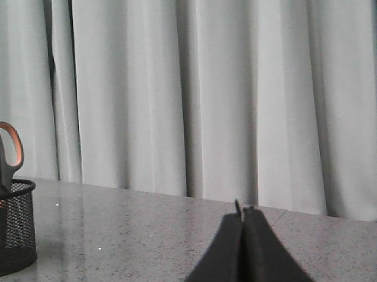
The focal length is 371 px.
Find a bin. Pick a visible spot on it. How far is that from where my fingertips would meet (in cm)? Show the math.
Where the fingertips would meet: pixel (246, 239), depth: about 11.7 cm
Bin: pixel (15, 226), depth: about 44.8 cm
Ahead = object depth - fingertip depth = 44.8 - 11.7 = 33.1 cm
Right of the fingertips: about -27.4 cm
Down from the fingertips: about 7.3 cm
Distance = sqrt(ahead^2 + right^2 + down^2) = sqrt(33.1^2 + (-27.4)^2 + 7.3^2) = 43.6 cm
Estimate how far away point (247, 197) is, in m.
0.742
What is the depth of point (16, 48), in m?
0.912
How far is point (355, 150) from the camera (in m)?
0.675
